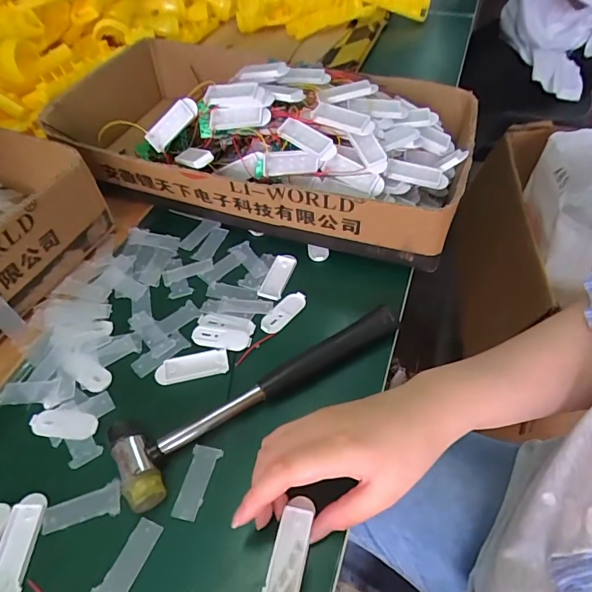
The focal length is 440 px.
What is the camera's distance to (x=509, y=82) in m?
0.99

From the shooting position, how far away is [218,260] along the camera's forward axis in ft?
1.40

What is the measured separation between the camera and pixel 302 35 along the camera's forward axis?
0.73 m

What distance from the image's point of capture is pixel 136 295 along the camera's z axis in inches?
15.73

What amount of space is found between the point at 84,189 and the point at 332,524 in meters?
0.34

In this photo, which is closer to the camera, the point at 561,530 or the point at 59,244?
the point at 561,530

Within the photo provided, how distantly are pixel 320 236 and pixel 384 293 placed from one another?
8.2cm

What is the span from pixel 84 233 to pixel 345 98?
10.78 inches

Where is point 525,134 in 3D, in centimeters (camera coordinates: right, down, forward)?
(50.9, -35.8, 97.2)

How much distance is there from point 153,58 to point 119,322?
0.38 m

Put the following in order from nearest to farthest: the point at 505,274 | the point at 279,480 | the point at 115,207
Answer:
the point at 279,480
the point at 115,207
the point at 505,274

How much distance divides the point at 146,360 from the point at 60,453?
3.46 inches

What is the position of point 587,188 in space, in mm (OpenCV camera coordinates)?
(640, -235, 960)

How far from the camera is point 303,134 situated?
0.39 metres

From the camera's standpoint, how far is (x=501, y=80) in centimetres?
98.0

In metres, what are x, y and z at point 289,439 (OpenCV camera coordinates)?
(-0.004, 0.089, 0.271)

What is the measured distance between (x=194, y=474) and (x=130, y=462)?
0.04 metres

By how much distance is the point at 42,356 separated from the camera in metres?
0.36

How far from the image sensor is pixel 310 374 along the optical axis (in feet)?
1.12

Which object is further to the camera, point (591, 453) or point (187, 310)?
point (187, 310)

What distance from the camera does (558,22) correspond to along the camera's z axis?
91.8 cm

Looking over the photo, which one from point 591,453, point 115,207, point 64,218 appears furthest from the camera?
point 115,207

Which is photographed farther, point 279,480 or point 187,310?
point 187,310
